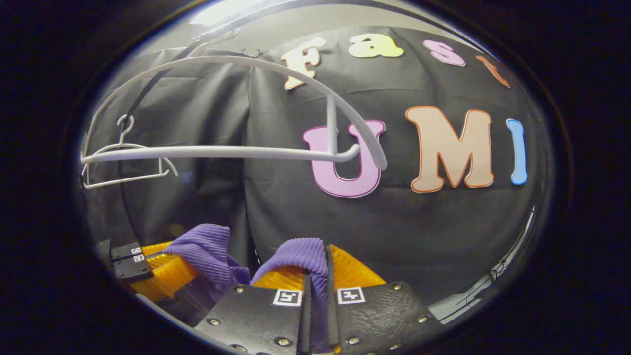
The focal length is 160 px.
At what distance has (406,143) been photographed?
406 mm

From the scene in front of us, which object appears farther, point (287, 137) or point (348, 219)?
point (287, 137)

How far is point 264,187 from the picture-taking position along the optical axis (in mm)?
645

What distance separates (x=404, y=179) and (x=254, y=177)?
593mm

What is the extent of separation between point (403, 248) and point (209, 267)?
1.767ft

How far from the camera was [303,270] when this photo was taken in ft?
0.31

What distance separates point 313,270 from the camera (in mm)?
90

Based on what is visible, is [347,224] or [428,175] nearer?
[428,175]

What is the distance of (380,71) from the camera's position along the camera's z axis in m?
0.40

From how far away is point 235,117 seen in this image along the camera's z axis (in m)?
0.61

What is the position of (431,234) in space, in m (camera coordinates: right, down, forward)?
(0.372, 0.199, 0.390)

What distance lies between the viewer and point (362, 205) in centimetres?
48.8

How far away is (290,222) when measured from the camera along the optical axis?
600 mm

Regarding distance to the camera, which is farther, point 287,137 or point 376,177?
point 287,137

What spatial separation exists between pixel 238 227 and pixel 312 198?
398mm

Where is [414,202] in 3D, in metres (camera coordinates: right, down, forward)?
(0.297, 0.075, 0.413)

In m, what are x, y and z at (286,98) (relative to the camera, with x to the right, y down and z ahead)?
(-0.140, -0.418, 0.608)

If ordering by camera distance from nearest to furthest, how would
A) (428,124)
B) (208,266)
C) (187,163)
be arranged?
(208,266) < (428,124) < (187,163)

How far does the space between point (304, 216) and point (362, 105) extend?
1.609 feet

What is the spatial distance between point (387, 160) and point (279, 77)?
686 millimetres

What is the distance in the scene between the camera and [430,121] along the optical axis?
342mm

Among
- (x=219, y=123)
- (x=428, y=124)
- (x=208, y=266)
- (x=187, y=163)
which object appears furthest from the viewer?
(x=219, y=123)

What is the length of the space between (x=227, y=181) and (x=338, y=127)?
519 mm
